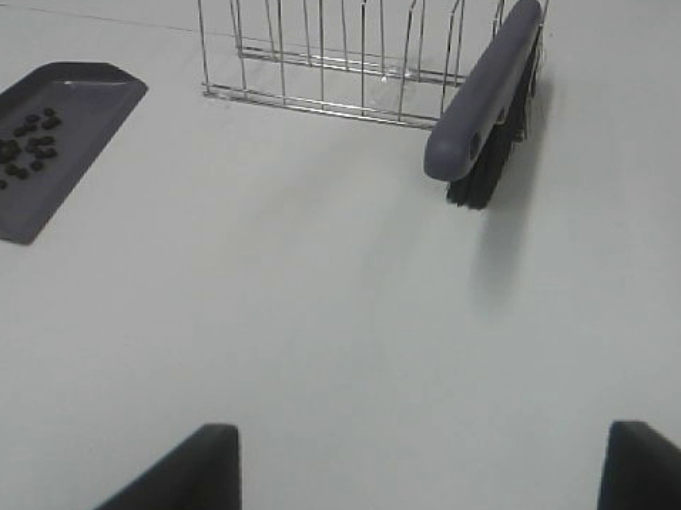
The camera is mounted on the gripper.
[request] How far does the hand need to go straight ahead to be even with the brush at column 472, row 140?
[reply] The brush at column 472, row 140 is 12.5in ahead.
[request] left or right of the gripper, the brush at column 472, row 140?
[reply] Should be right.
